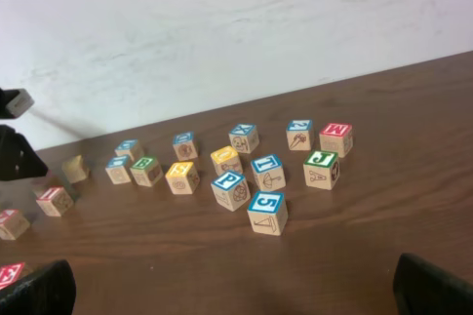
[INFO] the red-rimmed cube at (11, 272) fingertip range: 0.324m
[INFO] range to the block at (335, 134) from gripper tips: 0.321m
